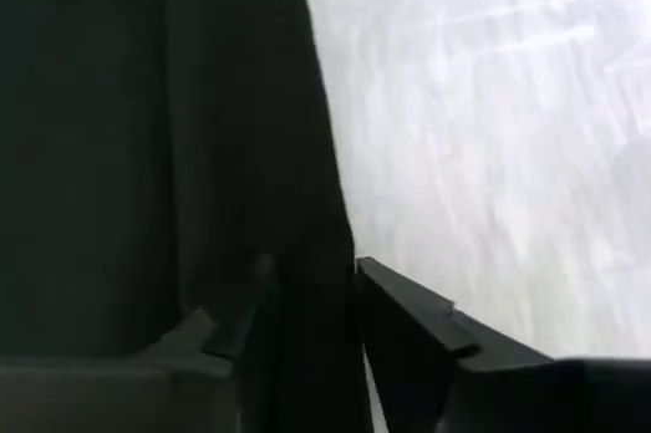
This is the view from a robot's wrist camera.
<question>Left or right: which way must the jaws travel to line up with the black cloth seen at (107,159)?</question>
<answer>left</answer>
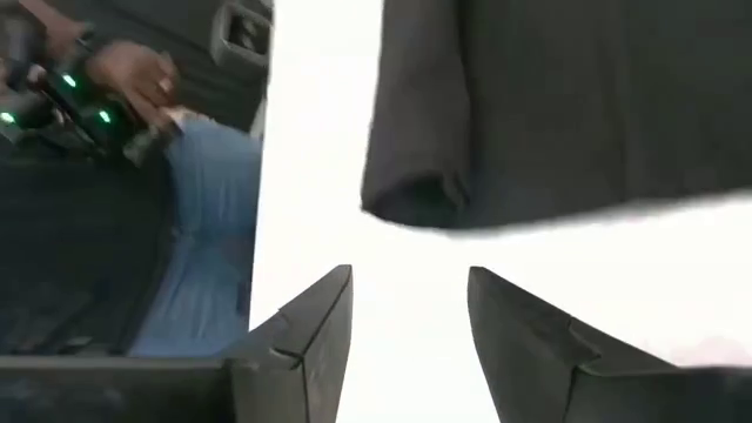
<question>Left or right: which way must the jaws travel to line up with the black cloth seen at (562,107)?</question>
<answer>right</answer>
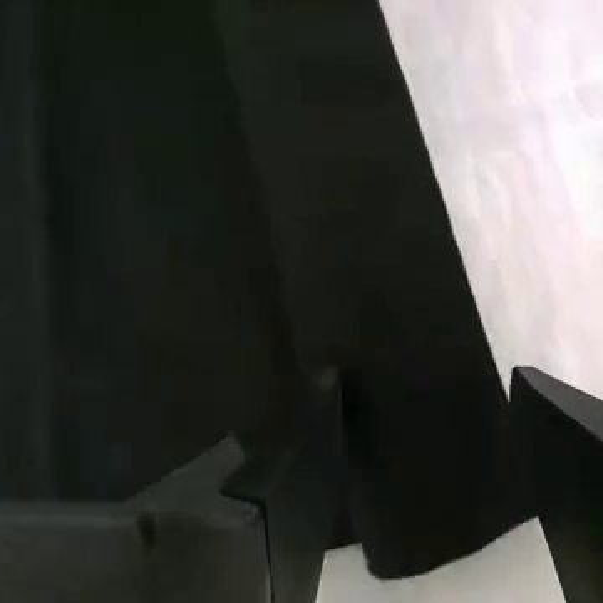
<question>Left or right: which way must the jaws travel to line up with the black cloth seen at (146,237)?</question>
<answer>left</answer>
